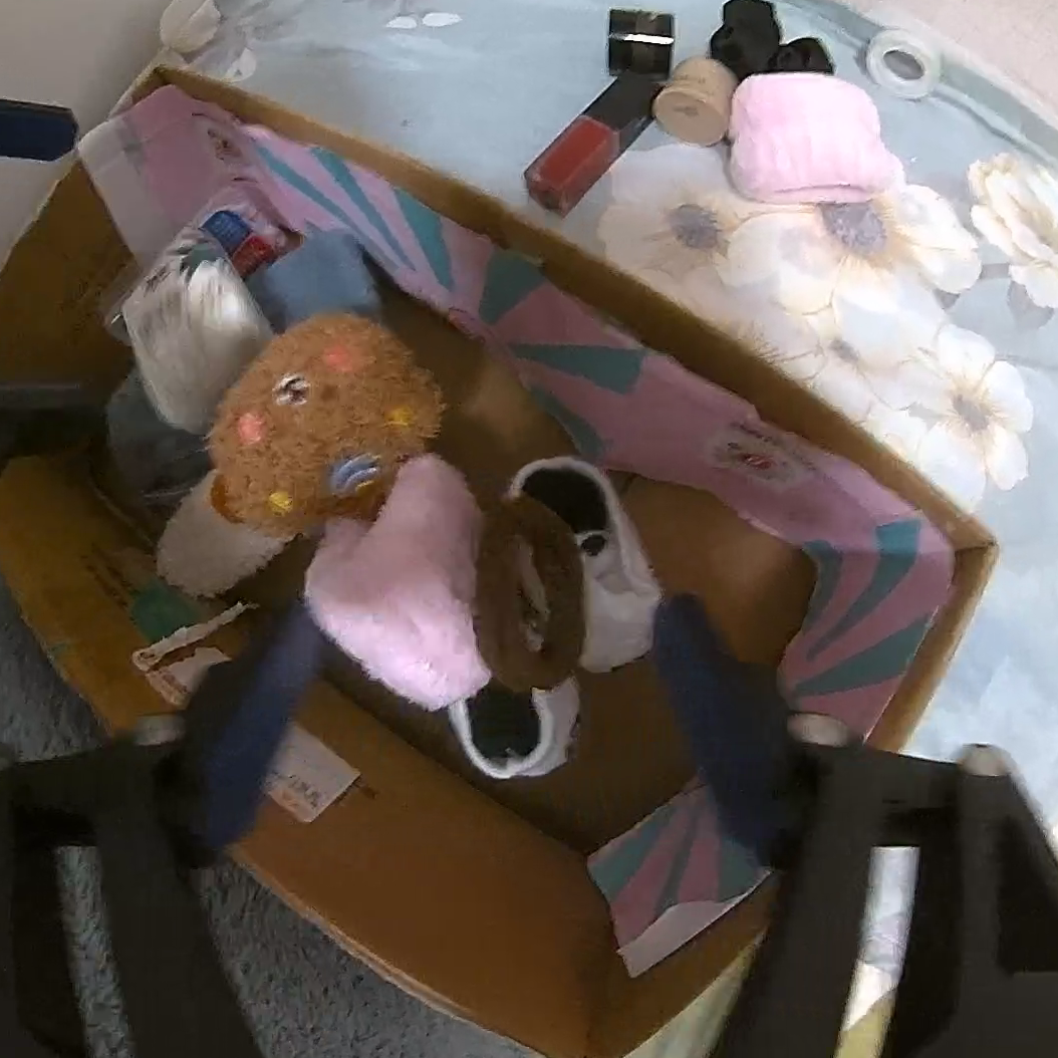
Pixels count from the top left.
Verify: width of the brown plush toy seen at (316, 430) > 4 cm?
Yes.
Give an estimate of the distance between the brown plush toy seen at (316, 430) and the cardboard box seen at (456, 878).
14.9 cm.
The length of the brown scrunchie seen at (522, 530) is what?
5.5 cm.
What's the depth of the brown scrunchie seen at (522, 530) in this frame?
17.6 cm.
